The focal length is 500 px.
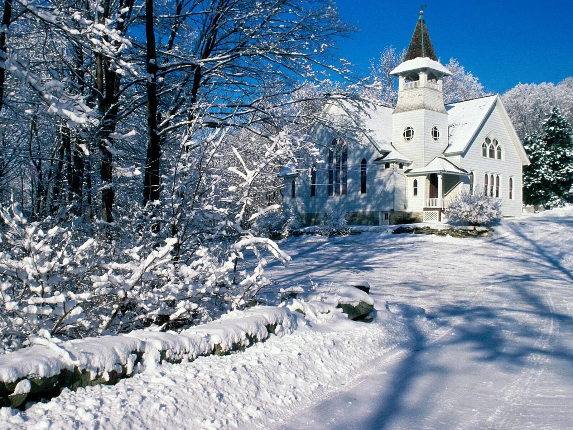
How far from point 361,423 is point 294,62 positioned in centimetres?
802

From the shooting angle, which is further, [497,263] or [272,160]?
[497,263]

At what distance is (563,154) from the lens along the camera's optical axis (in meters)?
38.3

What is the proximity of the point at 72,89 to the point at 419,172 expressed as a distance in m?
22.7

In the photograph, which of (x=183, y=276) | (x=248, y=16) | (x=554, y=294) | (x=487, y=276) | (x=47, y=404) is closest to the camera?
(x=47, y=404)

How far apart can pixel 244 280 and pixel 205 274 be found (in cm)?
77

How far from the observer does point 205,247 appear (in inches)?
271

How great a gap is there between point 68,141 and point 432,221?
21.3 meters

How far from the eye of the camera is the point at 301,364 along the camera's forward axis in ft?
18.2

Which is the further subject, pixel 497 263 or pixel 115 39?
pixel 497 263

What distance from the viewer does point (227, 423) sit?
4108mm

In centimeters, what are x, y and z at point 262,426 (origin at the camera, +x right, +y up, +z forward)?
(-20, -178, 424)

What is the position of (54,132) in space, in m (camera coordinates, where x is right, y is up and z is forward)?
(-5.67, 2.02, 12.17)

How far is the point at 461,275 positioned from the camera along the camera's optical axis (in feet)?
50.7

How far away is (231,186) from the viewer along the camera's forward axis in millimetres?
7193

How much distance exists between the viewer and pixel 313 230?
28.8m

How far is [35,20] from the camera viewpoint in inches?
294

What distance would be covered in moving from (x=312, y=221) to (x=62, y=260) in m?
28.4

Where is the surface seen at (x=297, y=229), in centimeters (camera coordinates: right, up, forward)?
(66, -86, 2985)

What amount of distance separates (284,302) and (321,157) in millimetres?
4392

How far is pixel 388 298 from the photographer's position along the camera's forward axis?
11242 millimetres

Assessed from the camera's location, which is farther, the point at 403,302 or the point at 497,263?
the point at 497,263

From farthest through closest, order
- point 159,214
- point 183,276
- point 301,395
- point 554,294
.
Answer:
point 554,294 → point 159,214 → point 183,276 → point 301,395
